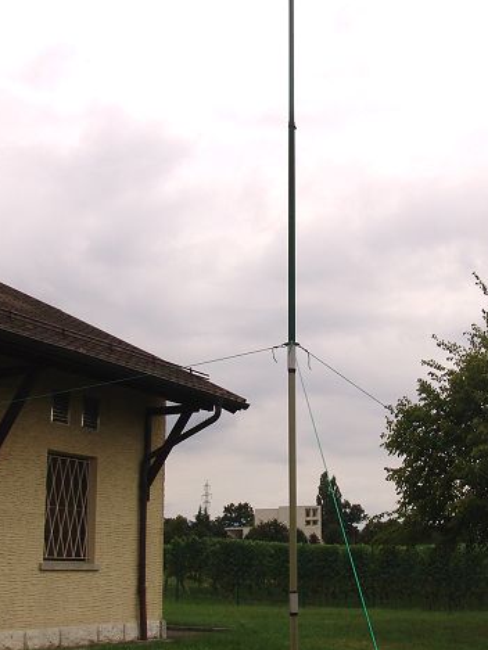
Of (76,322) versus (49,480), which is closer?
(49,480)

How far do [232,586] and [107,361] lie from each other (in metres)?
24.0

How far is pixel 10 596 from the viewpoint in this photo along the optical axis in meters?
13.0

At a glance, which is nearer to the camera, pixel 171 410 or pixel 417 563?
pixel 171 410

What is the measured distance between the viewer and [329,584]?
33940 mm

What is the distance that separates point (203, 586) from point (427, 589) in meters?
10.7

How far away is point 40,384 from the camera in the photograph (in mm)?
13972

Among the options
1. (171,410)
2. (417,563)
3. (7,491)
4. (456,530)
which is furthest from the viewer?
(417,563)

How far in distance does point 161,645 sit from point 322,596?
68.8 feet

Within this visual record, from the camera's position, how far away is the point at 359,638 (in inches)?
711

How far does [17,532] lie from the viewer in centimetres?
1327

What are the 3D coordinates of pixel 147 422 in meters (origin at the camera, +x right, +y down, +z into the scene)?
(-1.73, 1.76, 16.19)

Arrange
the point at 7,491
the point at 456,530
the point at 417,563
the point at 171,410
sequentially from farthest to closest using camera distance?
the point at 417,563 > the point at 456,530 > the point at 171,410 > the point at 7,491

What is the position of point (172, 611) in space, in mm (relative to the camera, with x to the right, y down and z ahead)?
(-2173, 8749, 26997)

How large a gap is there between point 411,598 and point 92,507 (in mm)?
20256

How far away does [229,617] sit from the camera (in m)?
24.2

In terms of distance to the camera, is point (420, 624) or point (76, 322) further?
point (420, 624)

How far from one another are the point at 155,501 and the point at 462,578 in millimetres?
17899

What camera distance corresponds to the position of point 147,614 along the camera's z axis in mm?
15436

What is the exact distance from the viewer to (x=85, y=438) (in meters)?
14.8

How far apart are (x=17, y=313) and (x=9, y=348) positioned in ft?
2.07

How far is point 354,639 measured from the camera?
697 inches

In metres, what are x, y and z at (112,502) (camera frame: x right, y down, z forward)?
(-2.22, 3.03, 15.23)
